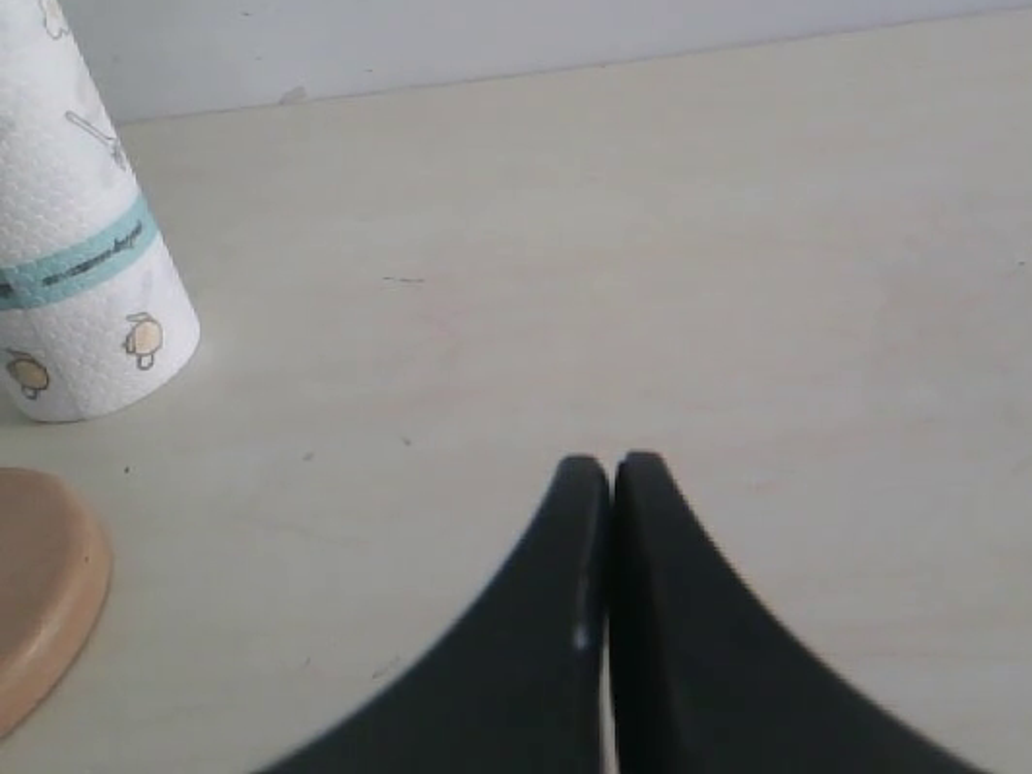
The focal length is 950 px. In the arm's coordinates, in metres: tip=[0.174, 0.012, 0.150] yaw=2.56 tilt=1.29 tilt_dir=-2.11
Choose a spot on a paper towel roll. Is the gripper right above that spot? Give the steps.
Paper towel roll: at (97, 313)
Where the gripper would land: below the picture
Error right in the picture ≈ -0.233 m
Error up in the picture ≈ 0.232 m
Picture right, in the arm's axes = (cos(yaw), sin(yaw)) = (cos(2.56), sin(2.56)) = (-0.836, 0.549)
Picture up, in the arm's axes = (-sin(yaw), cos(yaw)) = (-0.549, -0.836)
Move = error right * picture right + error up * picture up = -0.233 * (-0.836, 0.549) + 0.232 * (-0.549, -0.836) = (0.067, -0.322) m
New position = tip + move = (0.174, 0.012) + (0.067, -0.322) = (0.241, -0.310) m
Distance to move = sqrt(0.067^2 + (-0.322)^2) = 0.329 m
Lined up (within 0.02 m)? 0.329 >= 0.02, so no
